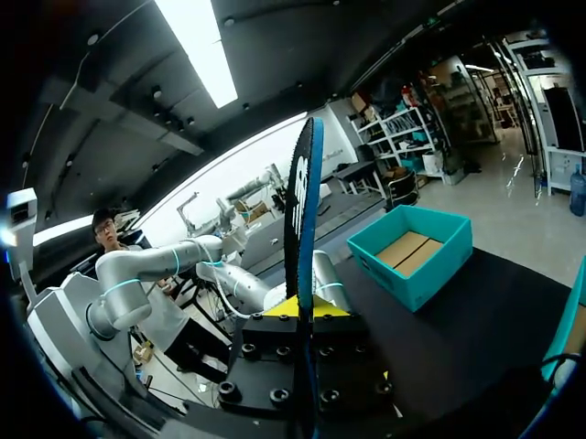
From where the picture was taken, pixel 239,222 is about 4.5 m away.
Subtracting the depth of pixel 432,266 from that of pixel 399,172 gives 3.1 m.
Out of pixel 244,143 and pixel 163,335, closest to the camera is pixel 163,335.
